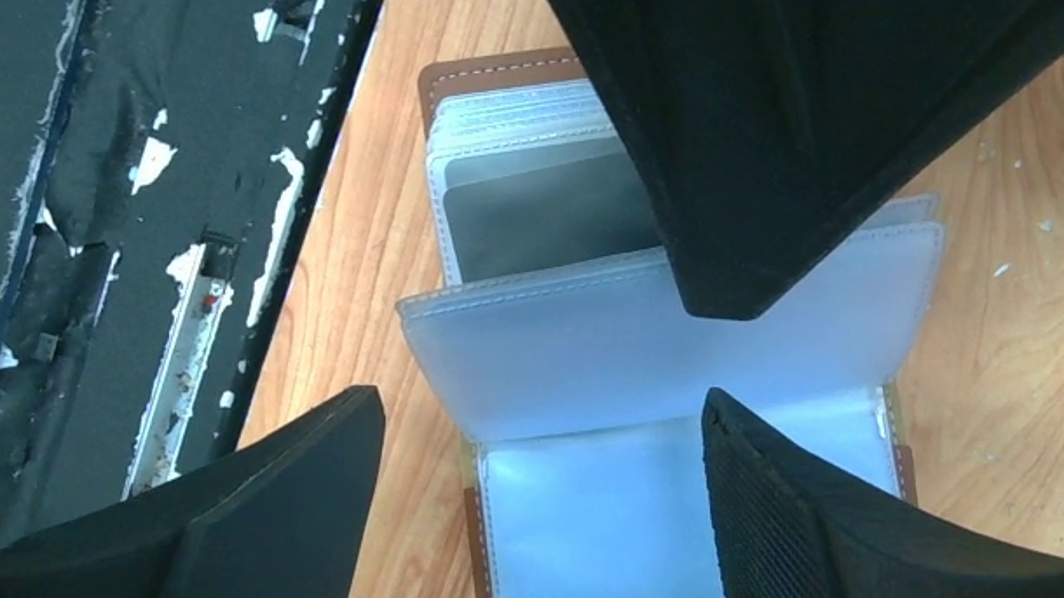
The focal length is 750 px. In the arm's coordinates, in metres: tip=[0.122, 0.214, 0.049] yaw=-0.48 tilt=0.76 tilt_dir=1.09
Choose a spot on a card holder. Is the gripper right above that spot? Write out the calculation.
Card holder: at (567, 358)
Spot straight below the gripper: (535, 398)
Error right in the picture ≈ 0.007 m
Error up in the picture ≈ 0.009 m
Picture right, in the arm's axes = (cos(yaw), sin(yaw)) = (cos(-0.48), sin(-0.48)) = (0.887, -0.462)
Picture up, in the arm's axes = (-sin(yaw), cos(yaw)) = (0.462, 0.887)
Move = error right · picture right + error up · picture up = 0.007 · (0.887, -0.462) + 0.009 · (0.462, 0.887) = (0.010, 0.005) m
New position = tip + move = (0.122, 0.214) + (0.010, 0.005) = (0.132, 0.219) m
Length of the move = √(0.010² + 0.005²) = 0.011 m
Lined up (within 0.02 m)? 0.011 < 0.02, so yes
